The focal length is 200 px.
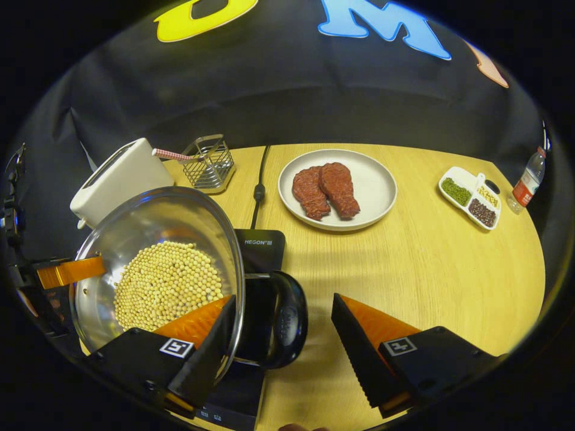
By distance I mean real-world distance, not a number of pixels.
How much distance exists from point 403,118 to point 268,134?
14.71 inches

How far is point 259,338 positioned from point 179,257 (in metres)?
0.145

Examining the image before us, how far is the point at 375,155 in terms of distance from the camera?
0.414 metres

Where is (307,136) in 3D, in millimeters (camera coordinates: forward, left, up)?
(471, -54, 239)

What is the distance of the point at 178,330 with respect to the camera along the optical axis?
8.0cm

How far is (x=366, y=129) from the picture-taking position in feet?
1.401

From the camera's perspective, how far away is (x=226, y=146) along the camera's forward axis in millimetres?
373

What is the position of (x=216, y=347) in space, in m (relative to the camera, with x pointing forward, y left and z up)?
(0.079, 0.040, -0.085)

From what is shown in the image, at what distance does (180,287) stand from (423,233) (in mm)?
357

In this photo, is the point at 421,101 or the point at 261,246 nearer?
the point at 261,246

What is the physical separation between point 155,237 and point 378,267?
31.6cm

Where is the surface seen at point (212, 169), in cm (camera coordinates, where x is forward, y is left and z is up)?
(33.8, 14.1, 10.1)

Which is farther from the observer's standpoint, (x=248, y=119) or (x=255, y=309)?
(x=248, y=119)

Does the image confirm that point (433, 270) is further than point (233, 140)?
No

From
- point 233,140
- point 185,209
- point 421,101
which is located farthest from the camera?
point 233,140

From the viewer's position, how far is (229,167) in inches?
15.63

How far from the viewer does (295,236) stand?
29.5cm

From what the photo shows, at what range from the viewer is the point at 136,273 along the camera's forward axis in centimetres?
19.4

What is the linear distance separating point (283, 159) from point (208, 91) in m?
0.305

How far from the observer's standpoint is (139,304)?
0.163 m

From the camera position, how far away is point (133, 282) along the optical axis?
0.607 ft

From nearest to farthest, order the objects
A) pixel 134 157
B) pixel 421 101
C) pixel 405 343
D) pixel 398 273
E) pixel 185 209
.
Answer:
1. pixel 405 343
2. pixel 185 209
3. pixel 398 273
4. pixel 134 157
5. pixel 421 101

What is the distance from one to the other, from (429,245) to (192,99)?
2.182 ft
